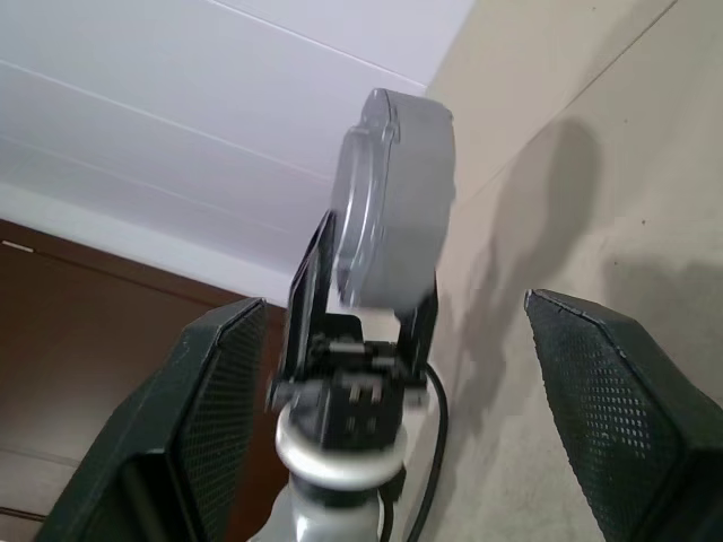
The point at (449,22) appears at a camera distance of 631 mm.
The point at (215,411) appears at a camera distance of 70 mm.
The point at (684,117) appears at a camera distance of 177 mm.
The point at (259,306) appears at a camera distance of 97 mm.
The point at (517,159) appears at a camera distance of 311 mm.
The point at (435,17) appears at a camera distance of 632 mm.
